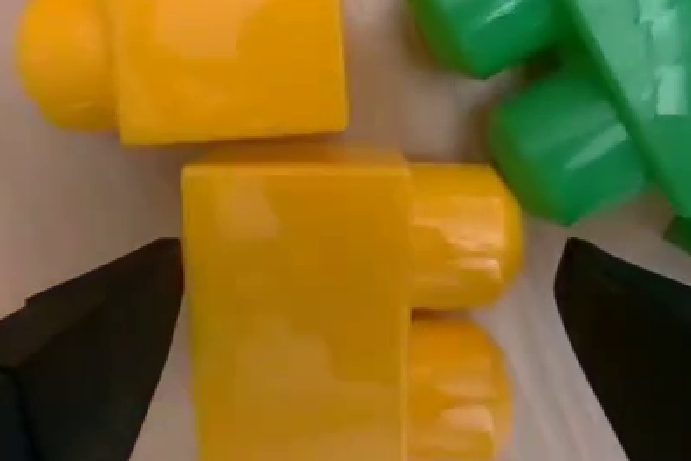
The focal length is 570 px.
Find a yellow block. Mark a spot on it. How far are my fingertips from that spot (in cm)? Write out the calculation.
Where the fingertips would meet: at (373, 259), depth ≈ 10.9 cm
Yellow block: at (182, 55), depth ≈ 9.4 cm
Forward = object depth − fingertip depth = 9.4 − 10.9 = -1.5 cm
Right of the fingertips ≈ -3.3 cm
Down from the fingertips ≈ -3.7 cm
Distance = √(forward² + right² + down²) = √((-1.5)² + (-3.3)² + (-3.7)²) = 5.2 cm
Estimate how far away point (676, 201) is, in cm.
9.6
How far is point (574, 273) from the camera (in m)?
0.100
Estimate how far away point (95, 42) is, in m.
0.097
